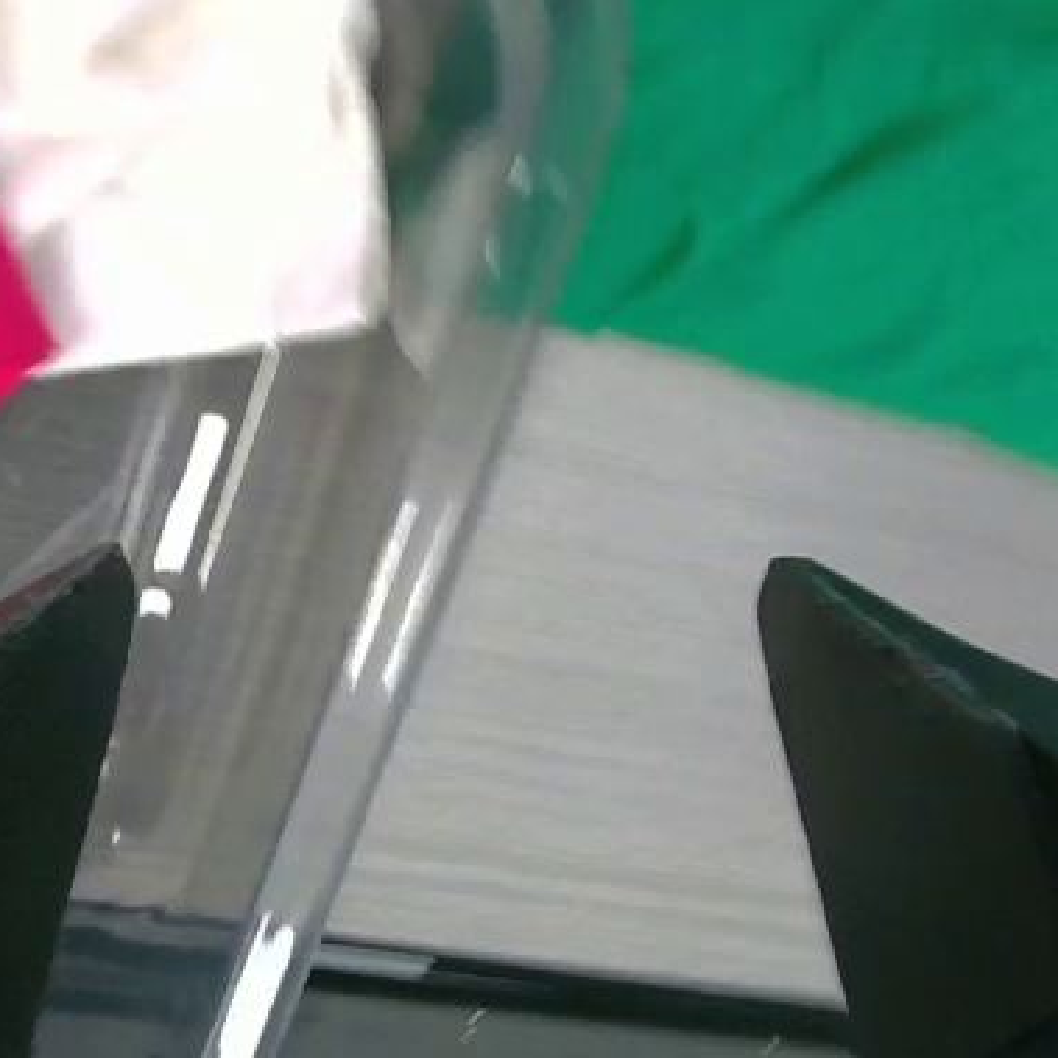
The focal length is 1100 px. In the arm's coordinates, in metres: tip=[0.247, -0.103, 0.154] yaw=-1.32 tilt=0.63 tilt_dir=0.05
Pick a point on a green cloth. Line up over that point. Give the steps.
Green cloth: pixel (995, 149)
Going straight down, the gripper lands at: (377, 374)
Gap right in the picture ~ 0.167 m
Gap up in the picture ~ 0.058 m
Picture right, in the arm's axes = (cos(yaw), sin(yaw)) = (cos(-1.32), sin(-1.32)) = (0.248, -0.969)
Picture up, in the arm's axes = (-sin(yaw), cos(yaw)) = (0.969, 0.248)
Move = gap right * picture right + gap up * picture up = 0.167 * (0.248, -0.969) + 0.058 * (0.969, 0.248) = (0.098, -0.147) m
New position = tip + move = (0.247, -0.103) + (0.098, -0.147) = (0.345, -0.250) m
Distance to move = sqrt(0.098**2 + (-0.147)**2) = 0.177 m
Lined up before moving (within 0.02 m)? 0.177 >= 0.02, so no
